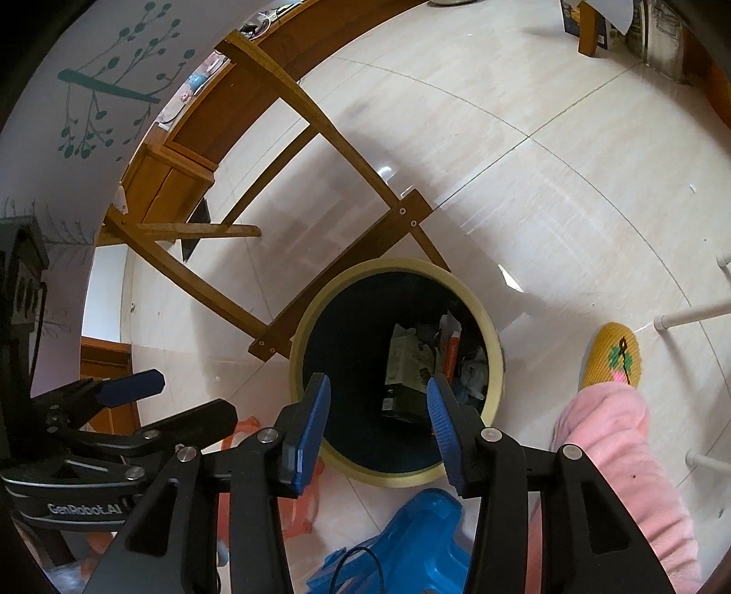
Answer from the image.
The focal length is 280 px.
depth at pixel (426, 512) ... 37 centimeters
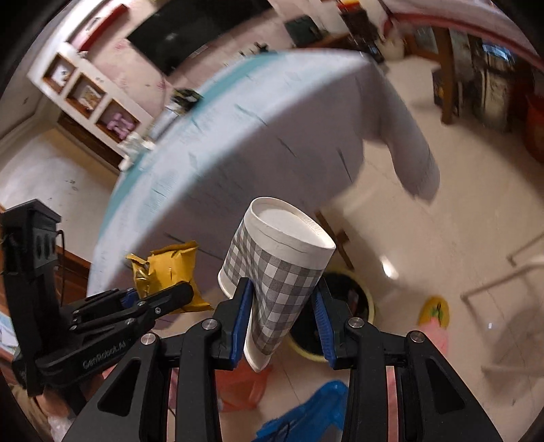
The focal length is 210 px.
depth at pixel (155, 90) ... 142 centimeters
